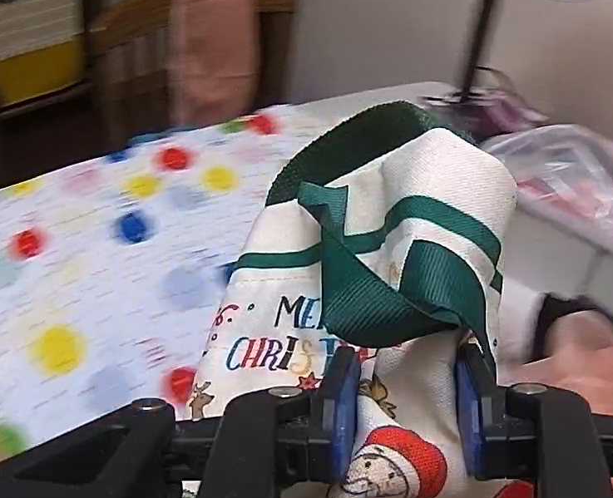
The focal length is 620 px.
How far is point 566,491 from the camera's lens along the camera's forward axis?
0.213 feet

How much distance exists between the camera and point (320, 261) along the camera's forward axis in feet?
0.468

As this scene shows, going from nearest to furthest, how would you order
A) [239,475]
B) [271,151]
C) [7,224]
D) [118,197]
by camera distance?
[239,475], [7,224], [118,197], [271,151]

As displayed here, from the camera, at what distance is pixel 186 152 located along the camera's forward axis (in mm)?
682

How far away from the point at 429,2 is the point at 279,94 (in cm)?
45.3

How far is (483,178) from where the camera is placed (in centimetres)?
14.3

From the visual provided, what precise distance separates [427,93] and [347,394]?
781 millimetres

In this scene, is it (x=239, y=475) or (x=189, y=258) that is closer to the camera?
(x=239, y=475)

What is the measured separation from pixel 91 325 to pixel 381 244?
0.406 m

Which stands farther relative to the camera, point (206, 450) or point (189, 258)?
point (189, 258)

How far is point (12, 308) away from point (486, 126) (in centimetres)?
52.4

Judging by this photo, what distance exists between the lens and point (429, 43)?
0.953m

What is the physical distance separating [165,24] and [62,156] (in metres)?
0.925

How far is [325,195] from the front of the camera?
14.9 centimetres

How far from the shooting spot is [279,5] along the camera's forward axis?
114.5cm

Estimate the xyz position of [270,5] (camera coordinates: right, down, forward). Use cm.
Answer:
(-7.9, -46.6, 113.8)

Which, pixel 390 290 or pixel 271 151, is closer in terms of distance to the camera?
pixel 390 290

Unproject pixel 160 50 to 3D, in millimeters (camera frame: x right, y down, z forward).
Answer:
(-285, -367, 1114)

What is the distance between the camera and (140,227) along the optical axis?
583mm

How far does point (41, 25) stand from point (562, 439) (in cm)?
196.5

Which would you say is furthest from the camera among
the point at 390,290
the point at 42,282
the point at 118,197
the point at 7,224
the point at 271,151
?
the point at 271,151

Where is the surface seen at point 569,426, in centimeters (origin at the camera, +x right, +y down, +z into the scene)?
(3.7, 2.6, 8.2)

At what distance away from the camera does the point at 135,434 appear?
86 mm
